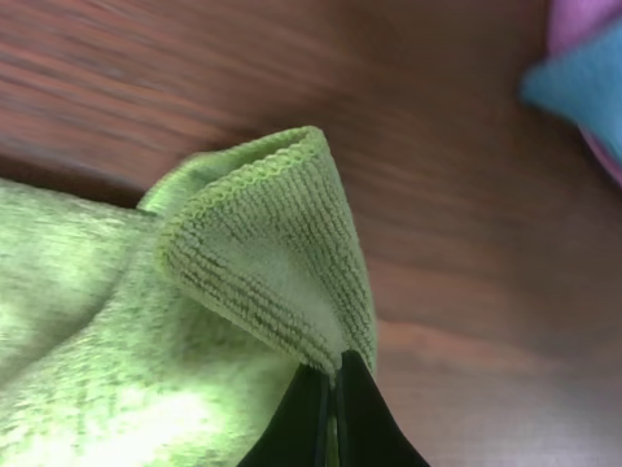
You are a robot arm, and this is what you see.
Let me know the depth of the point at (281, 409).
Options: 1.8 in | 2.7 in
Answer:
2.7 in
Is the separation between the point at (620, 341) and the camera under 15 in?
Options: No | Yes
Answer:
Yes
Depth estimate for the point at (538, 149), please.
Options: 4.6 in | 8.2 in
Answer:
8.2 in
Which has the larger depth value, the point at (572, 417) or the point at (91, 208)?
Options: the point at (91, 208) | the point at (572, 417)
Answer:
the point at (572, 417)
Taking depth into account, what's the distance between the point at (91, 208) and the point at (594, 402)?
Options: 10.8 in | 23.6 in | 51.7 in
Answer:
10.8 in
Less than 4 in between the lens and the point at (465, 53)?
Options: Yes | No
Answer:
No
